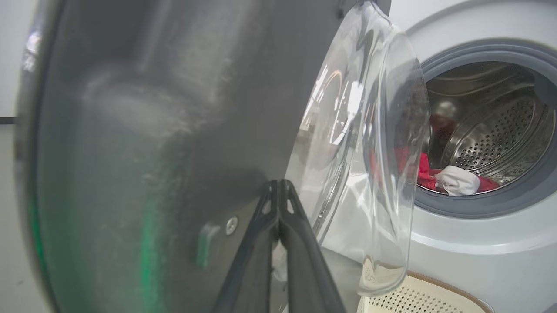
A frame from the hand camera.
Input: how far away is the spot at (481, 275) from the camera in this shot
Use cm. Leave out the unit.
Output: 42.6
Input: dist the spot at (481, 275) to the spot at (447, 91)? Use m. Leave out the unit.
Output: 0.480
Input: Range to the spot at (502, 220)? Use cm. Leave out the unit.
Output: 38.6
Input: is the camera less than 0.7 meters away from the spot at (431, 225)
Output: Yes
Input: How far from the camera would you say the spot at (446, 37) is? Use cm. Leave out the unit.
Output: 33.6
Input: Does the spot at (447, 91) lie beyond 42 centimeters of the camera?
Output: Yes
